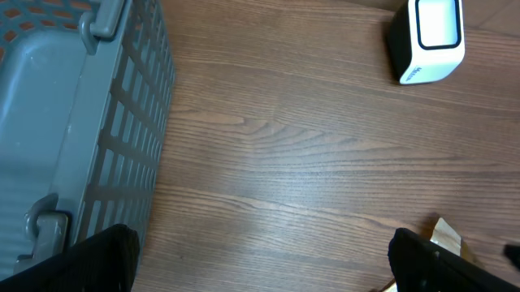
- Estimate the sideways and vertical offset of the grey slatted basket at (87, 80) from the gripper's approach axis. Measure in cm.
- Left by 10.4 centimetres, then up by 3.9 centimetres
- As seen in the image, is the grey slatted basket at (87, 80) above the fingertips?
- Yes
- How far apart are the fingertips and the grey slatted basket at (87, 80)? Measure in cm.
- Roughly 14.1 centimetres
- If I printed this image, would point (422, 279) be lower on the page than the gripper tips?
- Yes
